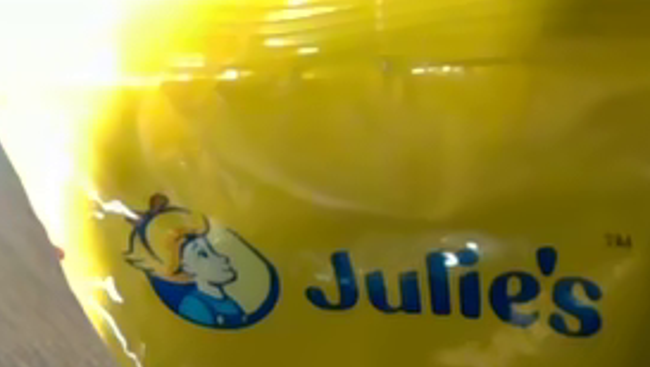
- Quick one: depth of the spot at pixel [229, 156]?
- Around 6.2 cm
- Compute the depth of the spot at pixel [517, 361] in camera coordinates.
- Around 6.1 cm
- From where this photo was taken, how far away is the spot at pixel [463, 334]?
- Around 6.1 cm
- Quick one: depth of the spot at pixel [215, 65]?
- Around 6.2 cm
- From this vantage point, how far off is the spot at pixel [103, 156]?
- Around 6.4 cm
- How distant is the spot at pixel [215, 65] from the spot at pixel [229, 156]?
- Around 0.7 cm
